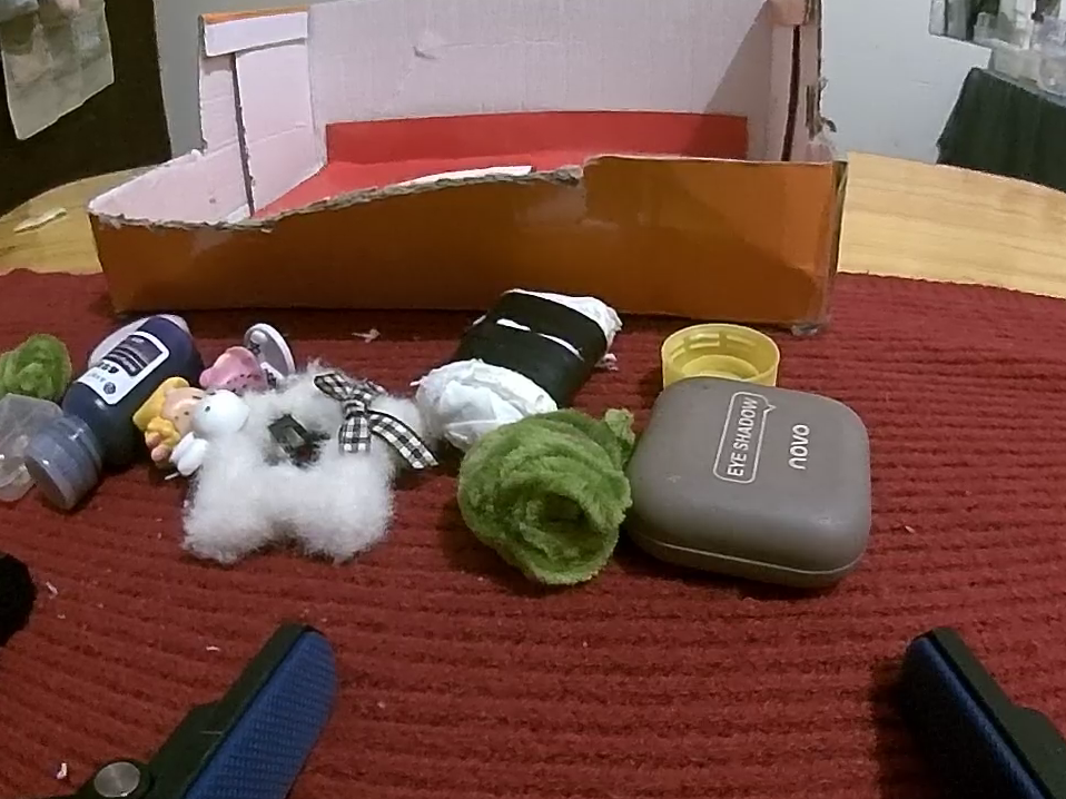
Input: From the middle of the image, which direction, left or right, should a sideways sweep go so that it reaches the border having never met the yellow lid at <716, 348>?
Output: left
Input: If my eyes are on the yellow lid at <716, 348> and I'm where the camera is, should I glance right or left to spot the fluffy white toy at <252, 499>?
Output: left
Input: Suppose a robot must pull the grey case at <746, 479>, not push it, so it lines up with the image centre. Which side of the grey case at <746, 479> should the gripper hold, right or left?
Output: left
